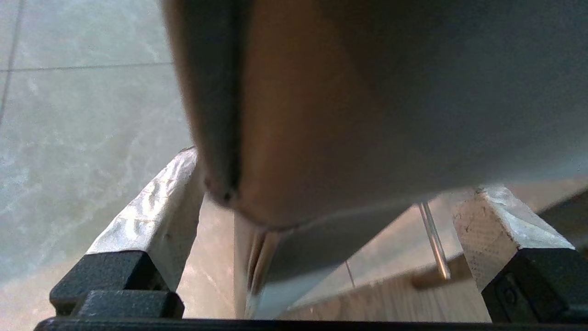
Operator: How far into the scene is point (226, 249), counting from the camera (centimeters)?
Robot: Its depth is about 55.3 cm.
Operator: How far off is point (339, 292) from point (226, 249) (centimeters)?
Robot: 22.9 cm
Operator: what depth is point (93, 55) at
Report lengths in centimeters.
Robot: Around 69.4 cm.
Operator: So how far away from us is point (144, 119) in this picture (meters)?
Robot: Estimated at 0.645 m.
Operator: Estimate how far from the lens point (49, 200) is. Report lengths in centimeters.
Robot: 52.6 cm, roughly.
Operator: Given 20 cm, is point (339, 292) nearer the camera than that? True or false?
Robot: false
